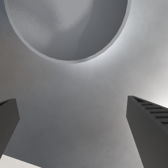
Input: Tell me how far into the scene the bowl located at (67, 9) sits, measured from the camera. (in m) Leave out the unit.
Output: 0.144
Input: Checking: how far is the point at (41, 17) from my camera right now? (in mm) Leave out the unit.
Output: 147
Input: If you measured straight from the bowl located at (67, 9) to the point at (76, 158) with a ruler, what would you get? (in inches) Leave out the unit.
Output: 7.4
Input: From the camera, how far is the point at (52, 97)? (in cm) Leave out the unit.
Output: 18.0
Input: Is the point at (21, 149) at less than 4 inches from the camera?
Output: no
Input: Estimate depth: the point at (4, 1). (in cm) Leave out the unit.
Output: 12.4
